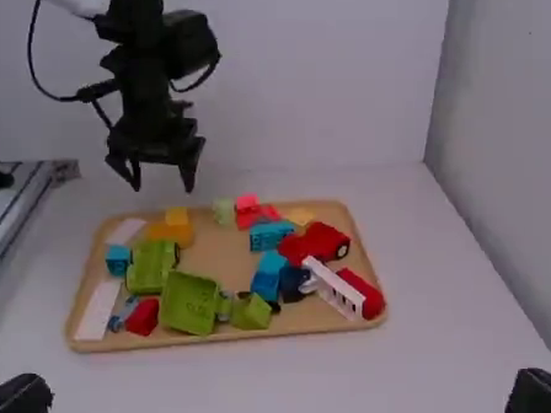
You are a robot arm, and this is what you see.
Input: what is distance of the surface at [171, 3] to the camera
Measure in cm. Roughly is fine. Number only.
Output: 73
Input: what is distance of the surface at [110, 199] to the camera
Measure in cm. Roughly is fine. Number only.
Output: 81
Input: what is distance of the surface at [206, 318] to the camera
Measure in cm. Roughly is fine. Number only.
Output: 55
